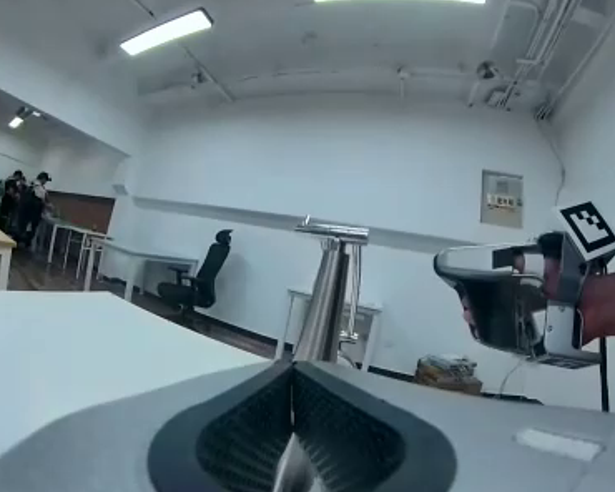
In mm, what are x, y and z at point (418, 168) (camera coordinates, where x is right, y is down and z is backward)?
(1152, -793, -2430)

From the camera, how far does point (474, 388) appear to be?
183.3 centimetres

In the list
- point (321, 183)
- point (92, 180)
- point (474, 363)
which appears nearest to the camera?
point (474, 363)

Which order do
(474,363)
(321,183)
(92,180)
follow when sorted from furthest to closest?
1. (92,180)
2. (321,183)
3. (474,363)

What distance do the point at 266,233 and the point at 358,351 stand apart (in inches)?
64.48

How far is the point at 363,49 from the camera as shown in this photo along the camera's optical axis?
2238mm

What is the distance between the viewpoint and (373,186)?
2.541 meters

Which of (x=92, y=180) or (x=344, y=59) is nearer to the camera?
(x=344, y=59)

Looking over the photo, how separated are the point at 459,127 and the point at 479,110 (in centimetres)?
35.3

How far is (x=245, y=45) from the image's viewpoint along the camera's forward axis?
238.6 centimetres

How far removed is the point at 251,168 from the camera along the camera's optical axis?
294.0 centimetres

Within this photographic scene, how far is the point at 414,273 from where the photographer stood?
2.406 meters

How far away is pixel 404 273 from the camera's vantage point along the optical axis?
243.1cm

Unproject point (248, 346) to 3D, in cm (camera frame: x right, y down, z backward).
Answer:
(-61.8, 108.0, -251.2)

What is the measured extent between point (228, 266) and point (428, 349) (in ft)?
7.886

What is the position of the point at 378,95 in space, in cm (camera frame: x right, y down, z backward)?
(84.8, -174.8, -261.0)

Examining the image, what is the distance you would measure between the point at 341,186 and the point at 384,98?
1.192 m

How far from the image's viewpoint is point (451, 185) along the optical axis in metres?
2.326

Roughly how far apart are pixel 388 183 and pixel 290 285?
1.509m

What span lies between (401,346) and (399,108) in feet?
8.358

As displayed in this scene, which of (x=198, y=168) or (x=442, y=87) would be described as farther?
(x=198, y=168)

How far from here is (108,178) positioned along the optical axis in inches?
139.91

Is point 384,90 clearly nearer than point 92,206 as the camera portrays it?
Yes
